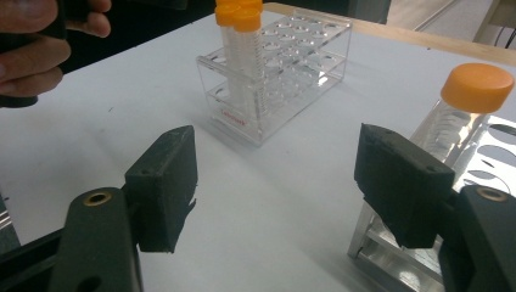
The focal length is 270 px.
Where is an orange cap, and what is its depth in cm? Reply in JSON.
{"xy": [478, 84], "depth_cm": 9.9}
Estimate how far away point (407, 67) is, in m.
0.34
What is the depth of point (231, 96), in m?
0.25
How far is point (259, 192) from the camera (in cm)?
22.5
